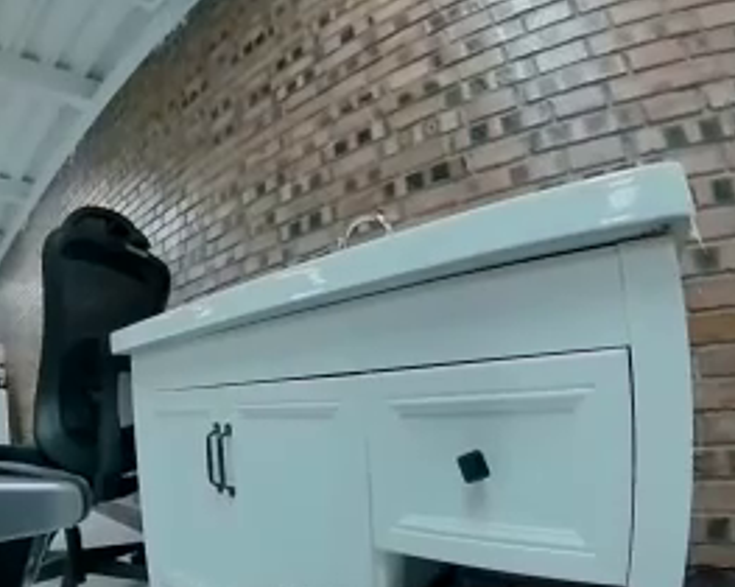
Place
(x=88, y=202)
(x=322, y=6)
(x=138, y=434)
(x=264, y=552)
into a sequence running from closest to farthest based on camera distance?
(x=264, y=552)
(x=138, y=434)
(x=322, y=6)
(x=88, y=202)

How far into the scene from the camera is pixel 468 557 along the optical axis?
400mm

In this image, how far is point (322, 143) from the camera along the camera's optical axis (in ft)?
4.015

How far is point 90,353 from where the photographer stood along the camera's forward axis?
37.16 inches

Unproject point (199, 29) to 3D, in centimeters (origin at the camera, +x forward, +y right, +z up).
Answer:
(170.5, -68.6, 121.4)

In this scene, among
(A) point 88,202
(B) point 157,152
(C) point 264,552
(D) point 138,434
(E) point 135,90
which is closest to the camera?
(C) point 264,552

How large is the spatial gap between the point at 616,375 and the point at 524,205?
17.1 centimetres

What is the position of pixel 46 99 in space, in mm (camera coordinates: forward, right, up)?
(2512, -2246, 1564)

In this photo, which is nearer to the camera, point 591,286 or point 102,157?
point 591,286

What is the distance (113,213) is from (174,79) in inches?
41.65

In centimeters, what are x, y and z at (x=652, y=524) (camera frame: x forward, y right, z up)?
(31.2, 26.2, -18.6)

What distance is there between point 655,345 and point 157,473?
2.894 ft

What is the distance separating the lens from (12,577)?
0.152 m

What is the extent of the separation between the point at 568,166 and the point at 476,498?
70.3cm

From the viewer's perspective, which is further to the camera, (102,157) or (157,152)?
(102,157)

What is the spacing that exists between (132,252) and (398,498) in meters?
0.995

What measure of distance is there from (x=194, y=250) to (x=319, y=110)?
27.99 inches

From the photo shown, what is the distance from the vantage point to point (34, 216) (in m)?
3.237

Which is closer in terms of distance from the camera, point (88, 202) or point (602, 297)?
point (602, 297)

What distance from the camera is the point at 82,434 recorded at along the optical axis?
86.7 cm

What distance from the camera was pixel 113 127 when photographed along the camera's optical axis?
217.9 centimetres

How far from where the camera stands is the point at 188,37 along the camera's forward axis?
5.754 feet

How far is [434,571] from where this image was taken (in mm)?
521
